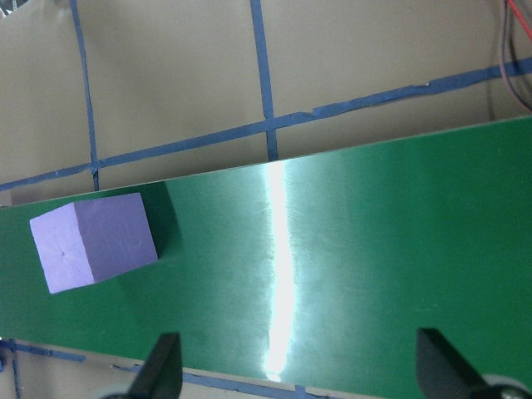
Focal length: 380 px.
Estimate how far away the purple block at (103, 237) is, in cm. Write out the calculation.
True size ~ 8.6 cm
Edges: (39, 255), (148, 225)
Size in pixels = sqrt((148 - 39)**2 + (255 - 225)**2) = 113 px
Distance from the camera = focal length * true size / size in pixels = 380 * 8.6 / 113 = 28.9 cm
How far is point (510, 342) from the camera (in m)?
0.195
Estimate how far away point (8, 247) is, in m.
0.433
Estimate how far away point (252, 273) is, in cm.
27.2
